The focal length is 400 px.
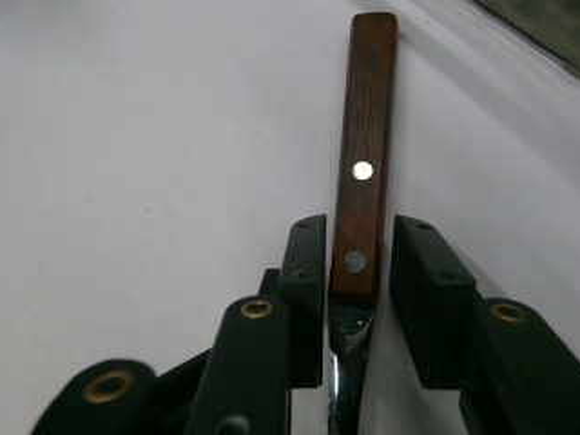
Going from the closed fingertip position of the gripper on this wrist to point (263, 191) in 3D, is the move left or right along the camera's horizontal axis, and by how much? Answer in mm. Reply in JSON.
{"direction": "left", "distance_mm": 26}

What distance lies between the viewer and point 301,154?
5.01 inches

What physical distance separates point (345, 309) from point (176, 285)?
54mm

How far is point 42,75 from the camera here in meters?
0.161

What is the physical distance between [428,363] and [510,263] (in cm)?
5.2

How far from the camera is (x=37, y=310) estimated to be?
12.5 centimetres

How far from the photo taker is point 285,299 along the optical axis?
7.1 cm

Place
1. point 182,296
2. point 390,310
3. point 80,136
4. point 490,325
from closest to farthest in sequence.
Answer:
1. point 490,325
2. point 390,310
3. point 182,296
4. point 80,136

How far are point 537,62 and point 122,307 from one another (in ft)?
0.503

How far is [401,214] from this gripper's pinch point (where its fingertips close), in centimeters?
1.7

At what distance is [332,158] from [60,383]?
102 millimetres

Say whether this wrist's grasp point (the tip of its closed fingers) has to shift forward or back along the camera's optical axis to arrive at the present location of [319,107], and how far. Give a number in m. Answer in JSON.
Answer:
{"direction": "forward", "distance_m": 0.021}

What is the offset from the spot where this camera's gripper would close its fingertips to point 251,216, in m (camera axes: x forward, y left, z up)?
(0.011, 0.029, 0.007)

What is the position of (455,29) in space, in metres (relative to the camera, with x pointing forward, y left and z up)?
(0.134, -0.058, 0.066)

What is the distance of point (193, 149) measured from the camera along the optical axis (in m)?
0.136

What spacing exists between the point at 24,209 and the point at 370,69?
0.124m

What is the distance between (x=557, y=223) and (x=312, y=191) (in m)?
0.071

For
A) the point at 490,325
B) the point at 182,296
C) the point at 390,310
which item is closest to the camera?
the point at 490,325

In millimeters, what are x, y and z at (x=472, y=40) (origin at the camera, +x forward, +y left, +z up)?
(131, -63, 61)

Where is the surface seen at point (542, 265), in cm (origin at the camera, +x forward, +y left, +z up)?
(10.3, -6.9, -1.3)

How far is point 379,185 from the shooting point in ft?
0.360

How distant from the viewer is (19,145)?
0.492 ft

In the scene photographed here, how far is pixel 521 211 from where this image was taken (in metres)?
0.109

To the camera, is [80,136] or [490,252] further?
[80,136]

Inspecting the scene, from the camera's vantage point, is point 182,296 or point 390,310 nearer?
point 390,310

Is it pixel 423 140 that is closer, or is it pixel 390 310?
pixel 390 310

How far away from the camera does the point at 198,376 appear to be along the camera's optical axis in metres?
0.066
